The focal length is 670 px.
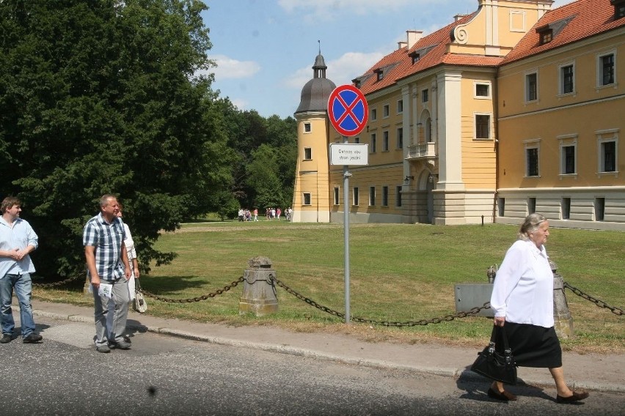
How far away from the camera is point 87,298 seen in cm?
1409

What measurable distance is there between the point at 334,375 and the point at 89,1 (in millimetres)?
14261

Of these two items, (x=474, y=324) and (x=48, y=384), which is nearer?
(x=48, y=384)

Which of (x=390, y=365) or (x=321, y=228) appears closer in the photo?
(x=390, y=365)

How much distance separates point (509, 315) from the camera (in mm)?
6375

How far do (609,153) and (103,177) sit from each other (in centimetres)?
3151

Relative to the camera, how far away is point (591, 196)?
3919cm

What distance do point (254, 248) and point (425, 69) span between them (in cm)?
2097

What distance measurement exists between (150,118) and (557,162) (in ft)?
104

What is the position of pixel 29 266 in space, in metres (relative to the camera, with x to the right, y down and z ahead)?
(-4.04, 0.84, 9.64)

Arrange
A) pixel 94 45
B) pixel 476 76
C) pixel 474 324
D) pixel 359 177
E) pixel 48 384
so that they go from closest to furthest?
pixel 48 384
pixel 474 324
pixel 94 45
pixel 476 76
pixel 359 177

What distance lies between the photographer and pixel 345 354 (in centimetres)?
810

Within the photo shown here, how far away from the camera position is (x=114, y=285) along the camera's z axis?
882 cm

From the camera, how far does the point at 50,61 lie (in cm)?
1630

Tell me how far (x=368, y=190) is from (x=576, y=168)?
990 inches

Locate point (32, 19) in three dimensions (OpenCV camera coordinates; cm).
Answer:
(-697, -471, 1680)

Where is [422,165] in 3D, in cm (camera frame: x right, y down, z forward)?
(839, -328, 5159)

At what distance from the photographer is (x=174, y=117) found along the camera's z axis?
17438mm

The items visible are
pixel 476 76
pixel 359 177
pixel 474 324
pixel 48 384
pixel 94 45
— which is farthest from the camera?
pixel 359 177

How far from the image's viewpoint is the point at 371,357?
7.98 metres

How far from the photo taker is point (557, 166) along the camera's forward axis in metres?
42.3

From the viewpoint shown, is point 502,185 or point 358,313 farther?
point 502,185

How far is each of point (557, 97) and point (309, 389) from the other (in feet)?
129
